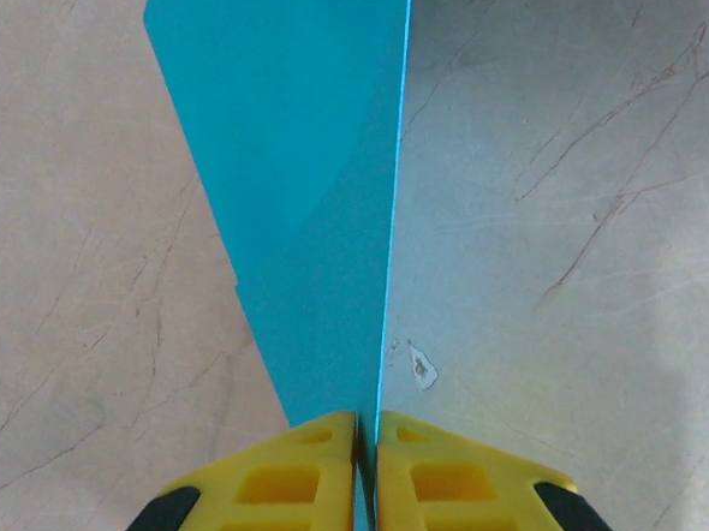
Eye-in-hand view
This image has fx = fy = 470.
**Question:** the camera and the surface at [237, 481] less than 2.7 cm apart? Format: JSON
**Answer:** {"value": false}

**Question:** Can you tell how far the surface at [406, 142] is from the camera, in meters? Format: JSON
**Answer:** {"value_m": 0.115}

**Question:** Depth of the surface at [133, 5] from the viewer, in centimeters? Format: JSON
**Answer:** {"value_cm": 15.1}

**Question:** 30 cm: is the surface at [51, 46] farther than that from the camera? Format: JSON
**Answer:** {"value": false}

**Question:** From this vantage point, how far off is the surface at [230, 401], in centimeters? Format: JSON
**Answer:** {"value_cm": 13.1}

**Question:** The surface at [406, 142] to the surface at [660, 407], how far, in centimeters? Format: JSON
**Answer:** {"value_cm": 7.9}

